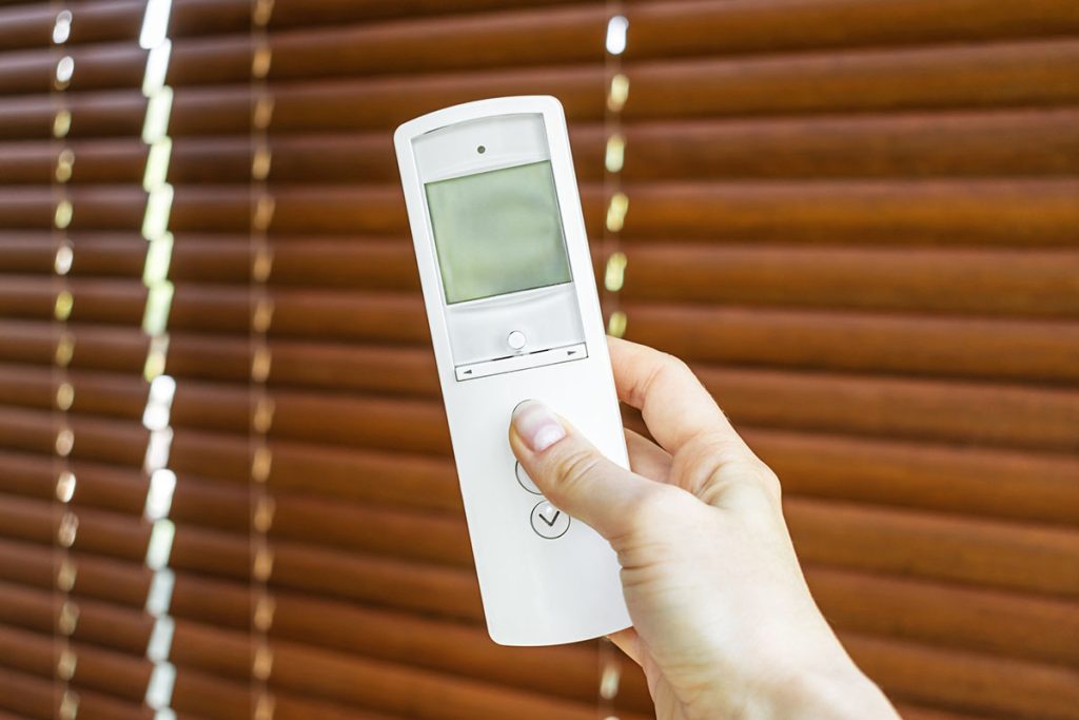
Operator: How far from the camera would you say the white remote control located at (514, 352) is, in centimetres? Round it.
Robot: about 34 cm
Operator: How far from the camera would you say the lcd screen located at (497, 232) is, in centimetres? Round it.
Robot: about 34 cm
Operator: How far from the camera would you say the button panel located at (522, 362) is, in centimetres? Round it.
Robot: about 34 cm
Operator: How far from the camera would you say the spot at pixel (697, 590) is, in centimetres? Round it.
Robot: about 29 cm
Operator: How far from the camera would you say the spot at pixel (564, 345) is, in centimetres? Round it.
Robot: about 34 cm
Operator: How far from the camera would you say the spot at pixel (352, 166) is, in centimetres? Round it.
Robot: about 48 cm
